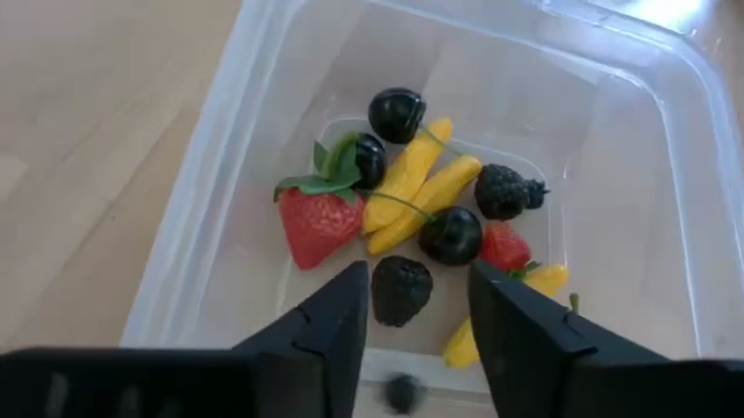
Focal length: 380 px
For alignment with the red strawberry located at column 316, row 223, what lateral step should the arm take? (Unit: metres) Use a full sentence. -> With respect to the gripper tips, the lateral displacement of the red strawberry located at column 316, row 223 is 0.030 metres to the left.
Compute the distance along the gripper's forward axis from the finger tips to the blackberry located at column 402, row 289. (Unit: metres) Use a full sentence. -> The axial distance from the jaws to the blackberry located at column 402, row 289 is 0.020 metres.
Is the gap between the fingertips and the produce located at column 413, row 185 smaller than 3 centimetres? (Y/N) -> N
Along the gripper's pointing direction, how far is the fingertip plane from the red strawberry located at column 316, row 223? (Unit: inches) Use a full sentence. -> The axial distance from the jaws to the red strawberry located at column 316, row 223 is 0.9 inches.
